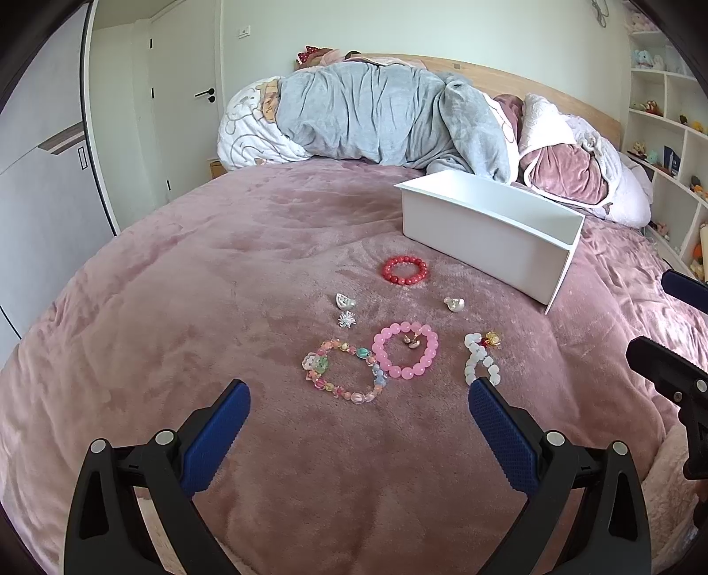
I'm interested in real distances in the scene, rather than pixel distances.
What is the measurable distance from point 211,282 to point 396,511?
370mm

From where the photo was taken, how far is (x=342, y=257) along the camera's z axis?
42.3 centimetres

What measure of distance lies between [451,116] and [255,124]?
649 mm

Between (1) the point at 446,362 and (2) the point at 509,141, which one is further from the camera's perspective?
(2) the point at 509,141

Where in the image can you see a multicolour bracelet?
(343, 370)

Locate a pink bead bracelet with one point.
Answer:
(405,349)

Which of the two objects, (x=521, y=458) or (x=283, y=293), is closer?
(x=521, y=458)

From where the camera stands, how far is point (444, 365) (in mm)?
260

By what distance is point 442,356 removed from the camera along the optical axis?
0.269 m

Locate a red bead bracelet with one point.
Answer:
(405, 270)

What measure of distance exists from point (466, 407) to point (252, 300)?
0.928 feet

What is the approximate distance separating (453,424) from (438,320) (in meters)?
0.133

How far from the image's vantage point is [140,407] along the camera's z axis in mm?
206

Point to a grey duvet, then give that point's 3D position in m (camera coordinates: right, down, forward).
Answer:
(385, 117), at (0.096, -0.631, 0.754)

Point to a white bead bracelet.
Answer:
[479, 363]

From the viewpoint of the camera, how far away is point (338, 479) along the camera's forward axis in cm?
18.4

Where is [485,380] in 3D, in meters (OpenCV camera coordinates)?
(0.055, 0.032, 0.104)

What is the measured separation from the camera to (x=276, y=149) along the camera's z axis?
32.62 inches

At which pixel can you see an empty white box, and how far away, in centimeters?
(491, 234), 33.0 centimeters

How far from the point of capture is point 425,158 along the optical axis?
2.562ft

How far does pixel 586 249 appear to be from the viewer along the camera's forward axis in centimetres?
47.0

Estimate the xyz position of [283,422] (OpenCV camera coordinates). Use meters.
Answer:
(-0.065, 0.104, 0.219)

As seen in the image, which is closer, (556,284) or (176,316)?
(556,284)
